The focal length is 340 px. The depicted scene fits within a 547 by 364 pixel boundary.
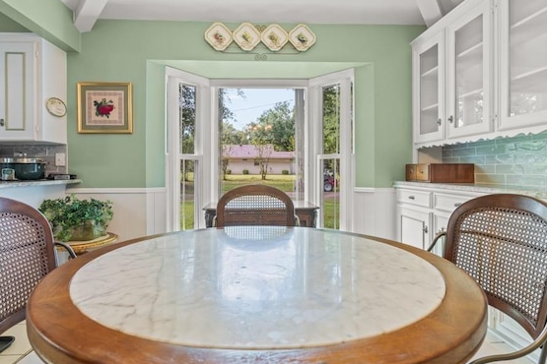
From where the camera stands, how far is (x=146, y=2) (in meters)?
2.92

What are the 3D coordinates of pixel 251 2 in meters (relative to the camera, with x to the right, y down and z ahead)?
(-0.19, -1.58, 2.96)

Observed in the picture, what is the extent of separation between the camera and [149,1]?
291 cm

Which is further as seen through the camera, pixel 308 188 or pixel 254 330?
pixel 308 188

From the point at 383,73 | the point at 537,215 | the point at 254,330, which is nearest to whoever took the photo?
the point at 254,330

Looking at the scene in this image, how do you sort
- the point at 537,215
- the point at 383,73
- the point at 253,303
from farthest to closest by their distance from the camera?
the point at 383,73, the point at 537,215, the point at 253,303

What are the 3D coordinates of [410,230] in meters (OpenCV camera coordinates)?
(1.17, 0.42, 2.96)

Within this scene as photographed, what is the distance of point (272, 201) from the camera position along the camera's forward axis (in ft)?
6.71

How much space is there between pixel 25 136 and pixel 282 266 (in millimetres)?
2811

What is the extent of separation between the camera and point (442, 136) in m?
2.79

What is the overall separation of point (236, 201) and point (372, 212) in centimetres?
175

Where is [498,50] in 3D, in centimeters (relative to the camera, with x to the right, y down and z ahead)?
(140, -82, 215)

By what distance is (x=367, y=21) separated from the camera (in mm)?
3203

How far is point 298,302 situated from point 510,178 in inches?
97.3

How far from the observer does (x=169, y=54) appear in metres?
3.13

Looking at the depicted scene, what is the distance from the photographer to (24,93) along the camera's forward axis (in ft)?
9.00

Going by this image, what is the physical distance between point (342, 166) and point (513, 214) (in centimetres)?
237

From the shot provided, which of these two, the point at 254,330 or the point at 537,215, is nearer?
the point at 254,330

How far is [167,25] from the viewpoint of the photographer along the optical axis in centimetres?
310

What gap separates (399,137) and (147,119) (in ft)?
7.84

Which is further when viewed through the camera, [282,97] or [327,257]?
[282,97]

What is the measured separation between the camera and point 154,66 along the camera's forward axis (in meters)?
3.19

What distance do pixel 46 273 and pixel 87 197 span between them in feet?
7.12
